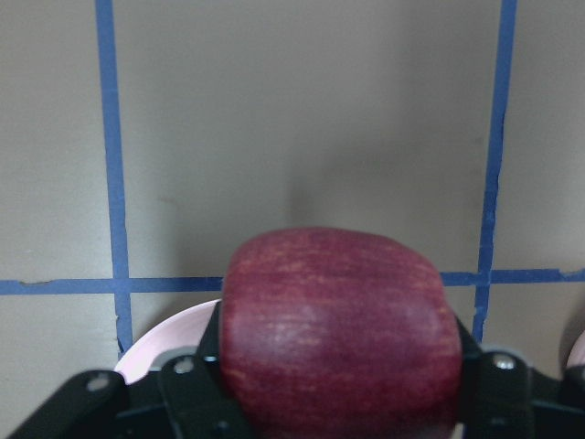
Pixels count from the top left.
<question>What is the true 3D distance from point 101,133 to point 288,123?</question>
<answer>Approx. 11.3 centimeters</answer>
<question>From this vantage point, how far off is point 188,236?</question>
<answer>Approx. 27.3 centimeters</answer>
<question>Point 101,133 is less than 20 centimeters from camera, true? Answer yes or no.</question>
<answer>No</answer>
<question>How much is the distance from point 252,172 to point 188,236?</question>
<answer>Approx. 5.8 centimeters</answer>
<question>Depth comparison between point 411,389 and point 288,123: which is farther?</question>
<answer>Point 288,123</answer>
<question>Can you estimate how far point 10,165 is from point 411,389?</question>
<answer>Approx. 26.2 centimeters</answer>
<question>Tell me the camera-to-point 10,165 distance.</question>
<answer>Approx. 25.7 centimeters</answer>
